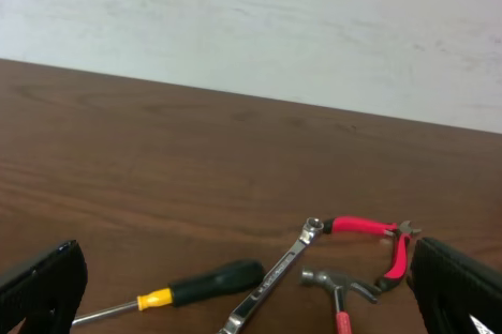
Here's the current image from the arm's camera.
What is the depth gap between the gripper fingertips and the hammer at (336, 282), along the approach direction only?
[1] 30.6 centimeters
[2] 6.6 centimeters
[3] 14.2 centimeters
3
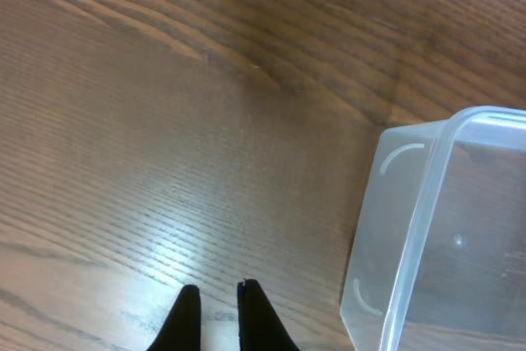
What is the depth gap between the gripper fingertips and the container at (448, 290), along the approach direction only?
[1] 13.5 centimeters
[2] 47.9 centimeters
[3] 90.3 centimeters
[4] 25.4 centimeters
1
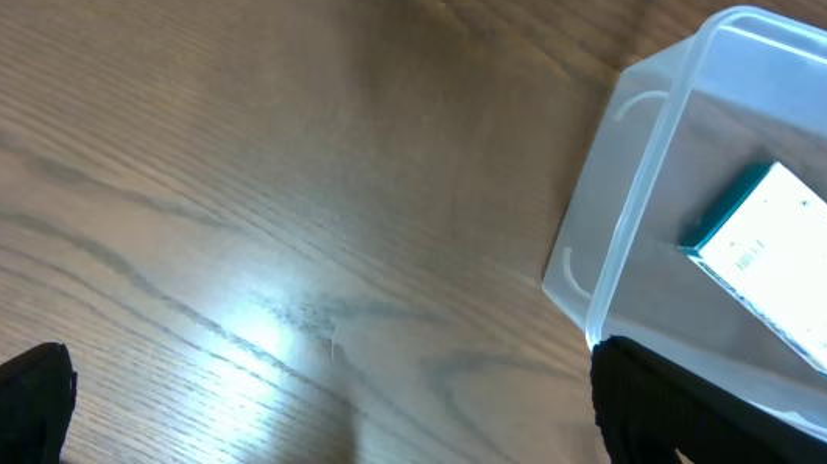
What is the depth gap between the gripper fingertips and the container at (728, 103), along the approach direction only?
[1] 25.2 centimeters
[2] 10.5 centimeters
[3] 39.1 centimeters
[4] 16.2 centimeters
1
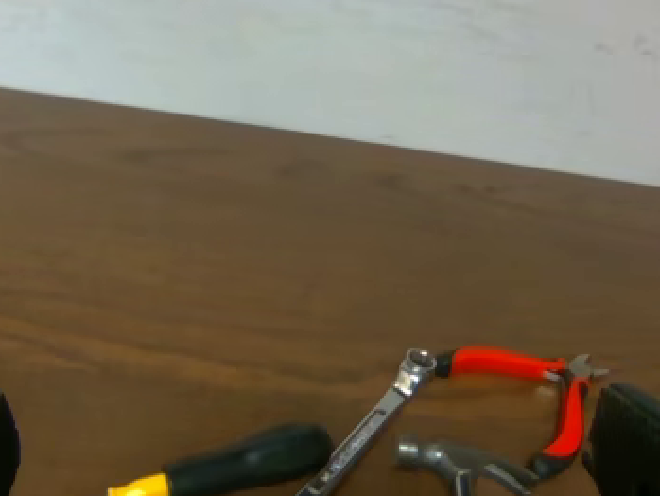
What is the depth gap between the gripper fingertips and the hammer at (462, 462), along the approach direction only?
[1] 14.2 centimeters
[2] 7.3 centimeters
1
